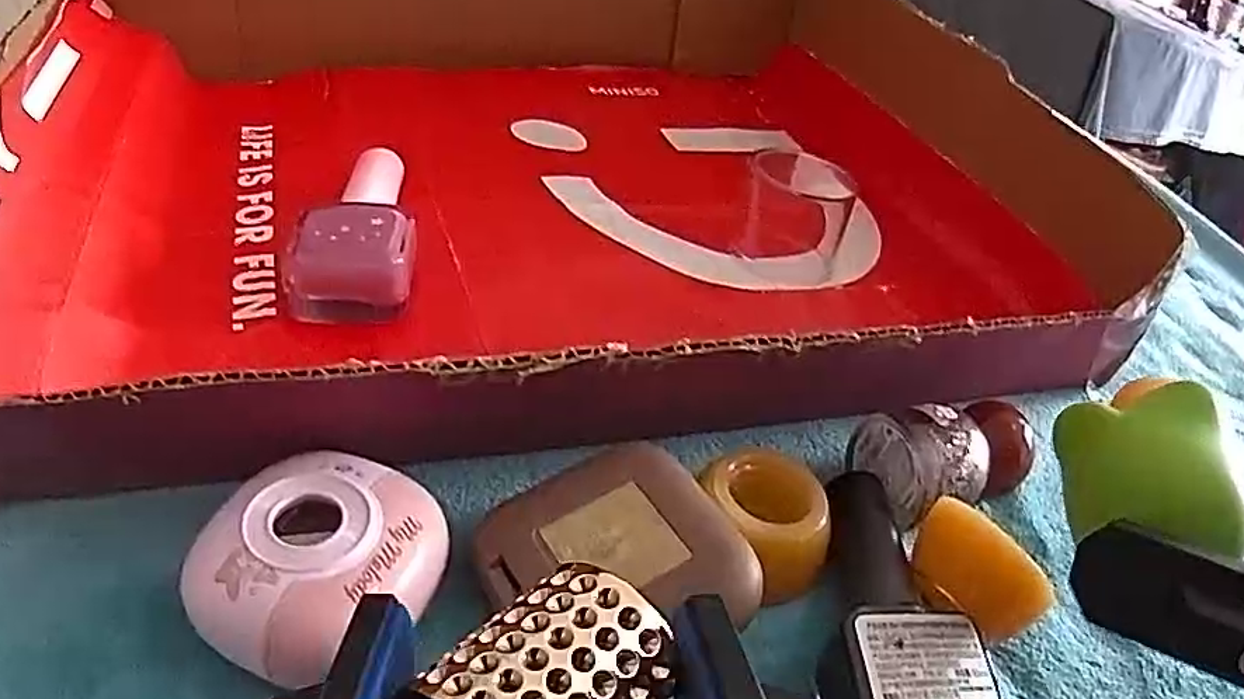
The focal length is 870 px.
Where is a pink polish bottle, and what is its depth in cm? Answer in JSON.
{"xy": [351, 254], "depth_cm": 23.0}
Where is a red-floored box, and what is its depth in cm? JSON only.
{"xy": [579, 7], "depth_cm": 39.0}
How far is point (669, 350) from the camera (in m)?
0.181
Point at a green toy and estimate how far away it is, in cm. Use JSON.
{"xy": [1156, 463], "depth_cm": 12.4}
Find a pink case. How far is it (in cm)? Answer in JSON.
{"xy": [320, 534], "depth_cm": 15.8}
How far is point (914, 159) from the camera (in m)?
0.339
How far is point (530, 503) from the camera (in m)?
0.176
